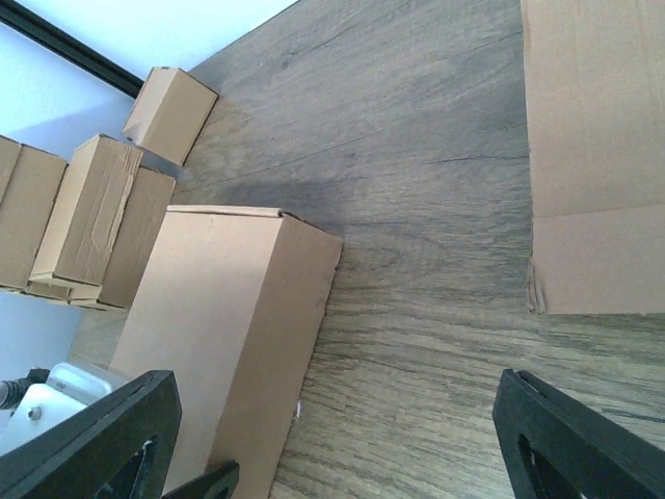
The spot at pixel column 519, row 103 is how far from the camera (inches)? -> 10.0
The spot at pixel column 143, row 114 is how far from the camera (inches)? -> 21.0
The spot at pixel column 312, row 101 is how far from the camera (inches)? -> 15.9
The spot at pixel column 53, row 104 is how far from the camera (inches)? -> 26.6
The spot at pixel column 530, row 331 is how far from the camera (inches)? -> 8.3
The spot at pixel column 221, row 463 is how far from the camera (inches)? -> 9.9
